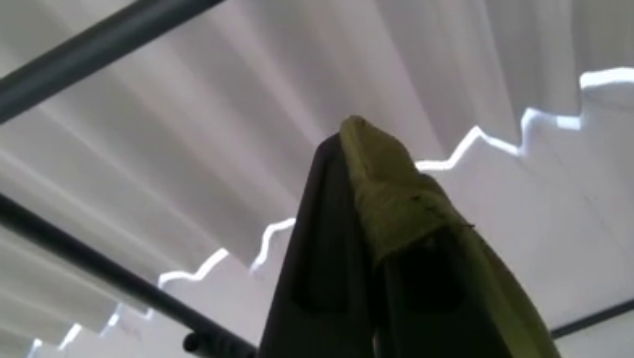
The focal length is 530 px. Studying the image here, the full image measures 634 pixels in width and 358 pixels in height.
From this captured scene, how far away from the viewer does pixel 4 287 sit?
141.3 cm

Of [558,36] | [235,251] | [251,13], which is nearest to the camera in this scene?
[251,13]

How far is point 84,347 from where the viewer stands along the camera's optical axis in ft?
5.454

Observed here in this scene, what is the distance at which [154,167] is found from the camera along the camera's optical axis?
123.2 cm

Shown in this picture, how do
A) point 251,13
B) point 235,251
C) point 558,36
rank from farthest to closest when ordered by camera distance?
point 235,251 > point 558,36 > point 251,13

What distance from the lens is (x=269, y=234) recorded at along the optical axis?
5.138 feet

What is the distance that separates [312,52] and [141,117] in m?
0.398

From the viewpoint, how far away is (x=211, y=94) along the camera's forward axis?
1125 millimetres

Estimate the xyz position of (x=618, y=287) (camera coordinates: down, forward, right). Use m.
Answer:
(0.236, 1.146, 0.660)

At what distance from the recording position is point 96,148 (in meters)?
1.125

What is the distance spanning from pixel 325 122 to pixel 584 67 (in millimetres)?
675

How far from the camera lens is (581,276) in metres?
1.189

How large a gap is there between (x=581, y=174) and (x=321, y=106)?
2.222 ft

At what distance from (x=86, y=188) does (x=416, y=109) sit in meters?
0.825

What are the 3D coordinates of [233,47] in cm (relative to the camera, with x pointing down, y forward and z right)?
(-26.5, 104.6, -16.7)

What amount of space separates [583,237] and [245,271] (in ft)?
2.990

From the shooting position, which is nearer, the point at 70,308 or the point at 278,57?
the point at 278,57

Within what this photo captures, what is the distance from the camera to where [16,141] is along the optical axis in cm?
109.1

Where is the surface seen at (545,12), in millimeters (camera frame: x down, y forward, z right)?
(-366, 1133, 503)

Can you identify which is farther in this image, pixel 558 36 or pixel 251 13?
pixel 558 36

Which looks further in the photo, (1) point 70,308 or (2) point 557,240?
(1) point 70,308

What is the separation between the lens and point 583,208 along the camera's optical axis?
1.263m

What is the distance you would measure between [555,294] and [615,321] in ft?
0.417
